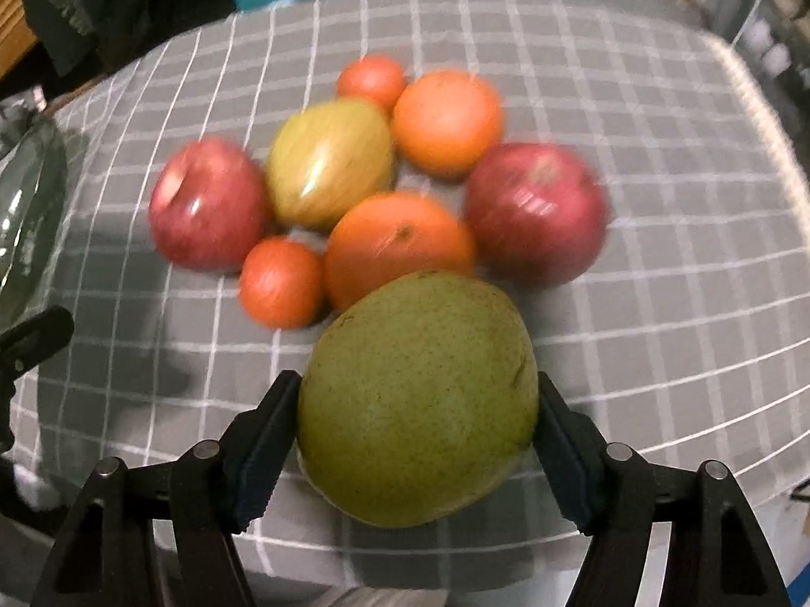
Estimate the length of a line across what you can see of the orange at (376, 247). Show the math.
True size ≈ 6.0 cm
Edges: (324, 262), (463, 224)
Size in pixels = √((463 − 324)² + (262 − 224)²) = 144 px
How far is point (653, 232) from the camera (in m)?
0.187
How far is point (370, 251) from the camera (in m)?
0.140
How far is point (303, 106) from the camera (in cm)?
23.0
